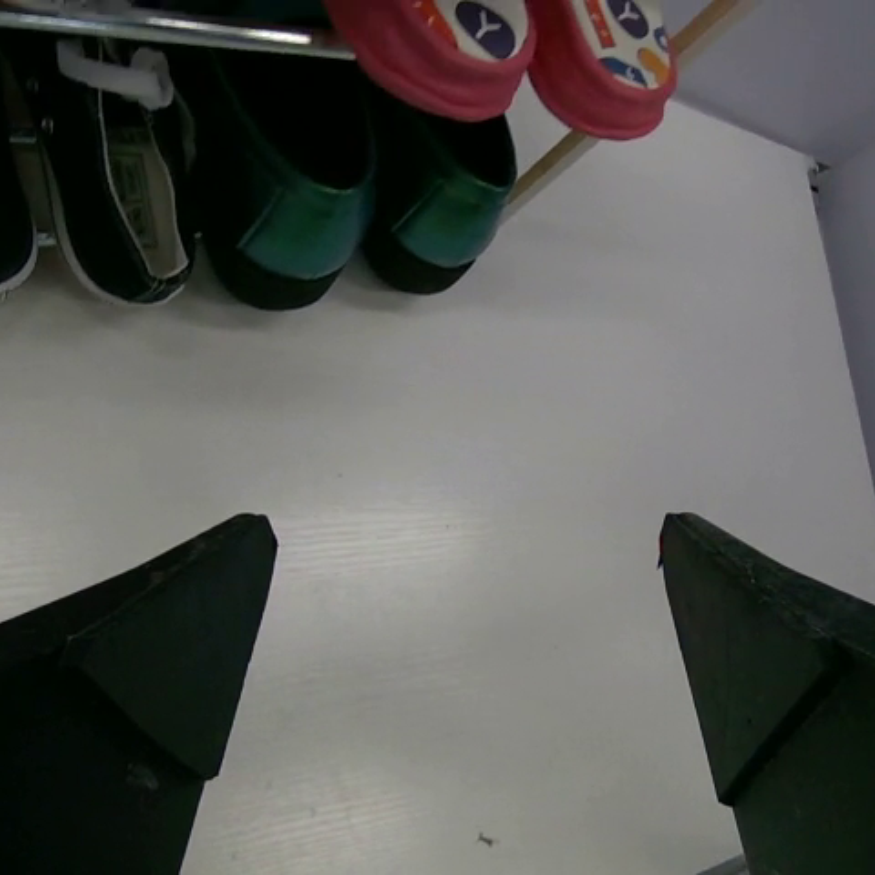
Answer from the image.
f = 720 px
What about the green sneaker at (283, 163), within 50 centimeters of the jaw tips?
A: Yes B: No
A: Yes
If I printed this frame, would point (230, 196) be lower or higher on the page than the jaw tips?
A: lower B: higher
B: higher
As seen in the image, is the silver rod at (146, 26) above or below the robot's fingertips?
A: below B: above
B: above
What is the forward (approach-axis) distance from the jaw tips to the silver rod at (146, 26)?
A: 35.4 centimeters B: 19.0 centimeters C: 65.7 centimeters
B: 19.0 centimeters
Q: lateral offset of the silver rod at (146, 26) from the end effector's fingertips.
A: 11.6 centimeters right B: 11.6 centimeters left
B: 11.6 centimeters left
